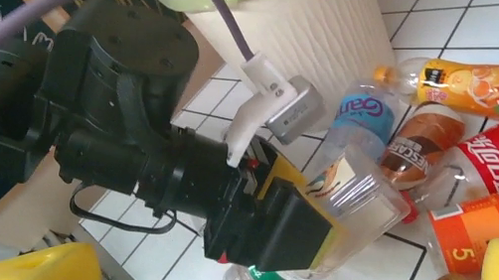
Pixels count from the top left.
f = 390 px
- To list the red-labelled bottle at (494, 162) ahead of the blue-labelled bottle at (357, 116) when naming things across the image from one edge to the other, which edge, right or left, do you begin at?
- right
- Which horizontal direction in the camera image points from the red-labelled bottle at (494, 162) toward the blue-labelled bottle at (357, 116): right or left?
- left
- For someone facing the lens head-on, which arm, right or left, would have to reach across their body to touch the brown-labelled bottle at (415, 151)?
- right
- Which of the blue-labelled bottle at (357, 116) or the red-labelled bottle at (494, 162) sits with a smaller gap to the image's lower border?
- the red-labelled bottle
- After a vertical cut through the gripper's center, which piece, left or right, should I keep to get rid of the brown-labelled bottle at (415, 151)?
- left
